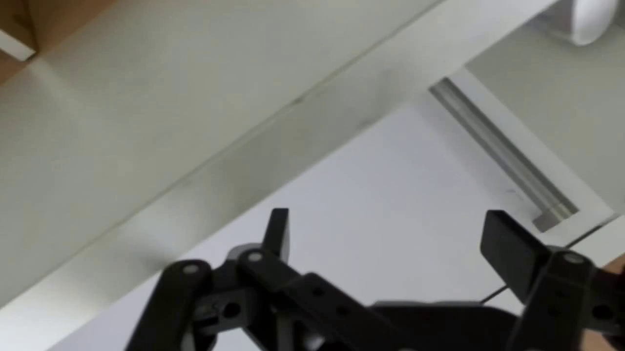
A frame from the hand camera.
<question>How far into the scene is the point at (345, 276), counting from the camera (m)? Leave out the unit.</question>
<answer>0.629</answer>
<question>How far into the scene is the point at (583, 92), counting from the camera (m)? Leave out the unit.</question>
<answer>0.600</answer>
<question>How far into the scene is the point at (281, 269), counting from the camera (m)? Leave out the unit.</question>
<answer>0.106</answer>
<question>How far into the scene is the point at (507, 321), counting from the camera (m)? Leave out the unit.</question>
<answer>0.089</answer>
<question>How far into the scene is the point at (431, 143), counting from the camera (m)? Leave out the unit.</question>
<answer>0.659</answer>
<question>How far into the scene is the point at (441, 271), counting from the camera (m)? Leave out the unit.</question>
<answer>0.609</answer>
